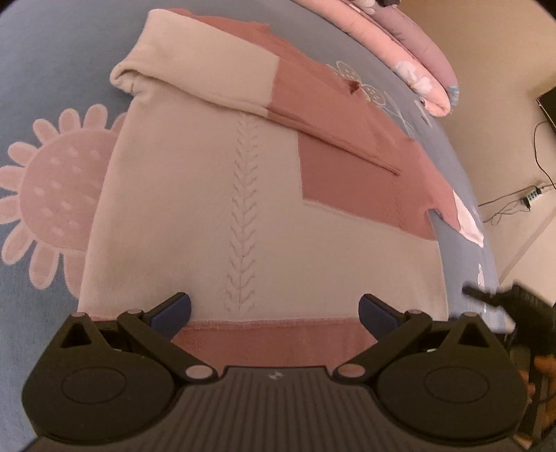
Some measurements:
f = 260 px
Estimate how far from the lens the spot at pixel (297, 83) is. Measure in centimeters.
approximately 30.1 cm
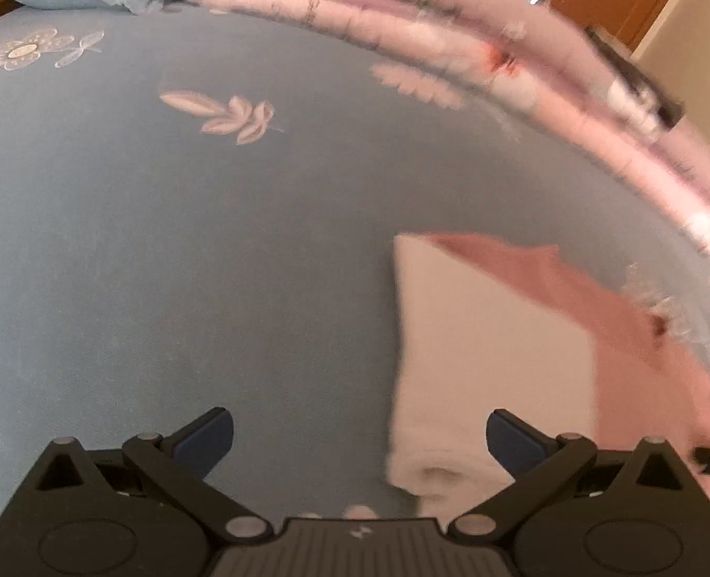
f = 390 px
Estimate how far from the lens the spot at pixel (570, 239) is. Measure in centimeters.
approximately 41.1 cm
